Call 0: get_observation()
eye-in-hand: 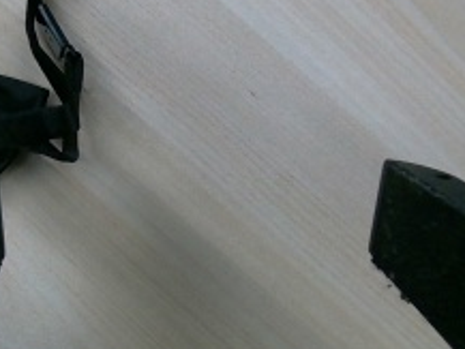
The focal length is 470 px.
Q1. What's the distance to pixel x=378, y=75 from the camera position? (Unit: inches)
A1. ~7.1 inches.

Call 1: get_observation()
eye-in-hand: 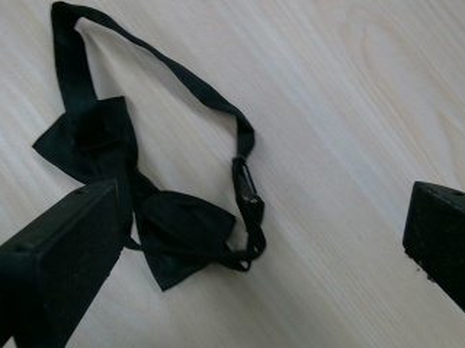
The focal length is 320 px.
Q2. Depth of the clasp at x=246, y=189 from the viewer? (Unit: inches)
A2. ~6.2 inches.

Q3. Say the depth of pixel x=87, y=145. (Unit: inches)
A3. ~5.5 inches.

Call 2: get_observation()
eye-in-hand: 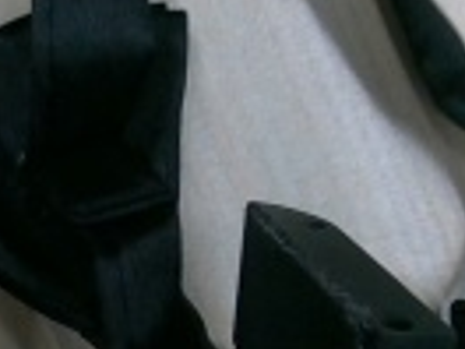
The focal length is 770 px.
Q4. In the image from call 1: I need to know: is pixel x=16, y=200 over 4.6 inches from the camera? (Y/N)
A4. Y.

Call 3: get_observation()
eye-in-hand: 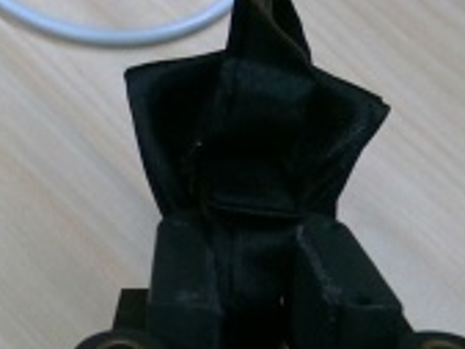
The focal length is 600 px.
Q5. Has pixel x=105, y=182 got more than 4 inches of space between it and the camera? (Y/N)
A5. Y.

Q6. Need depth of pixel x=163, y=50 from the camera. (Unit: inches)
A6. ~9.0 inches.

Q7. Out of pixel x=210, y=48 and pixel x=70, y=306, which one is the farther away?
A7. Pixel x=210, y=48.

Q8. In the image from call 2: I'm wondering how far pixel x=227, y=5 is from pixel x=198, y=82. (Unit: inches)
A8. ~0.5 inches.

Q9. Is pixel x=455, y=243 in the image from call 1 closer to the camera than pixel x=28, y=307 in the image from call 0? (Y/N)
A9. Y.

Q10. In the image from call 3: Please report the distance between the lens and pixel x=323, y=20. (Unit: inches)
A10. ~9.8 inches.

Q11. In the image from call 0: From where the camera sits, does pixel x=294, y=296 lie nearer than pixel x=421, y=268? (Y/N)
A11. N.

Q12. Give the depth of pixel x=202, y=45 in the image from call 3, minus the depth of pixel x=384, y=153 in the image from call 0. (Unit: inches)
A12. 2.1 inches.

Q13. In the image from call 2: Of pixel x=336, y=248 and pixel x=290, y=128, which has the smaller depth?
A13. Pixel x=336, y=248.

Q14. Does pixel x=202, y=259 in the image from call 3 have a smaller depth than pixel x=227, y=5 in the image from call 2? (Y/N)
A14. Y.

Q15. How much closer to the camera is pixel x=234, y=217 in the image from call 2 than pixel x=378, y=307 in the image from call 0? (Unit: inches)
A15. 2.0 inches.

